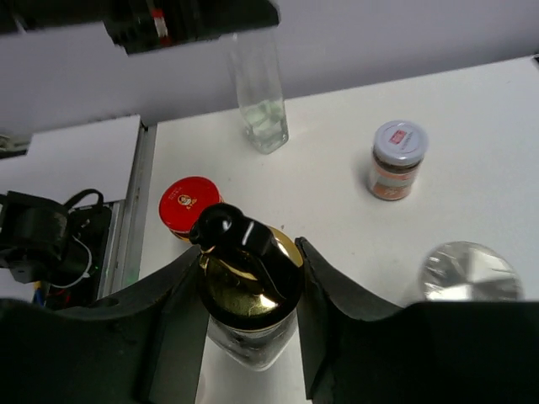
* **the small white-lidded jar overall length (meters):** 0.105
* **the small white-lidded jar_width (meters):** 0.055
